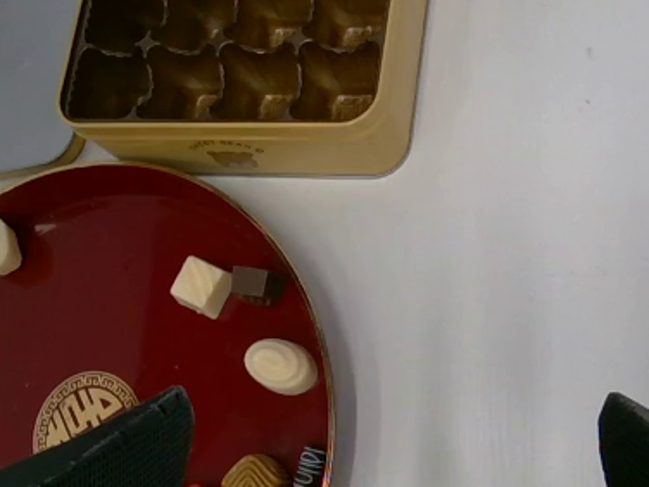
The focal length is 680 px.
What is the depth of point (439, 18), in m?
0.378
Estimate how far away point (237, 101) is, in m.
0.366
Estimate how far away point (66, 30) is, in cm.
43.9
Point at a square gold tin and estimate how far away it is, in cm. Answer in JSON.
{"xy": [254, 54], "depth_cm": 35.0}
